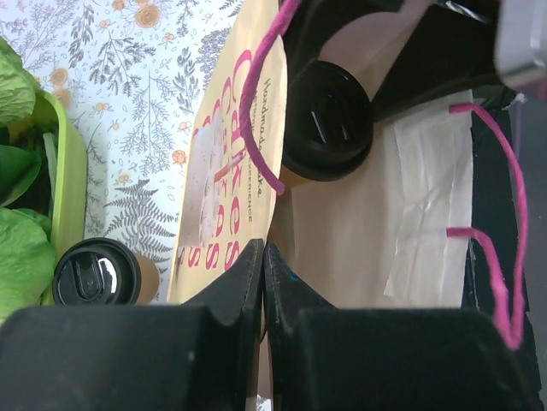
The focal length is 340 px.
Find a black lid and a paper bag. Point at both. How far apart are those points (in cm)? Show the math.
Black lid: at (97, 271), depth ≈ 32.2 cm
Paper bag: at (242, 218), depth ≈ 16.3 cm
Offset across the image ≈ 16.2 cm
Depth offset = 32.2 − 16.3 = 15.9 cm
Total distance = √(offset across the image² + depth offset²) = √(16.2² + 15.9²) = 22.7 cm
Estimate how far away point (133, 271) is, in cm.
32.9
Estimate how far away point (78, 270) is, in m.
0.325
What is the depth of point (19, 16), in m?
0.524
